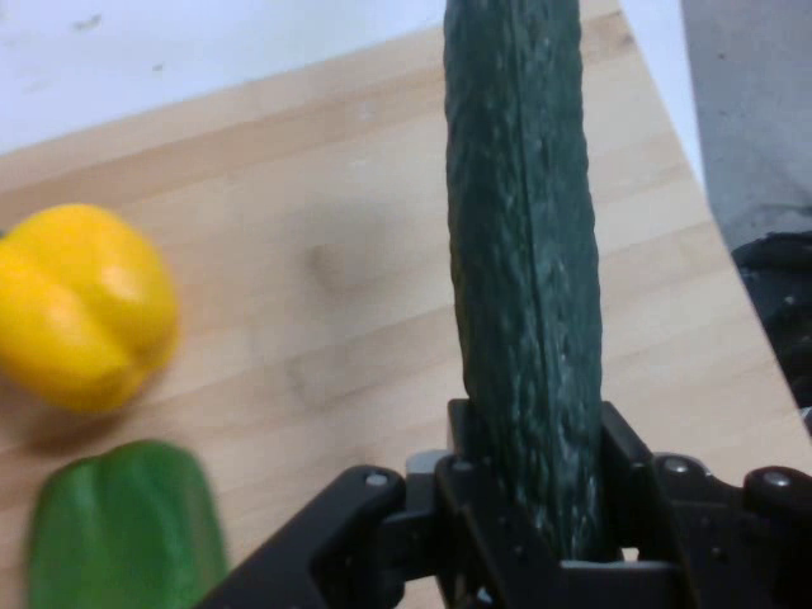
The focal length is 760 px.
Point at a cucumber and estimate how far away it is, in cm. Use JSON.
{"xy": [520, 202], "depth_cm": 15.3}
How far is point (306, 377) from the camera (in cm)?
35.2
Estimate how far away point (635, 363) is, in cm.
35.8
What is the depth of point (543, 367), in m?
0.148
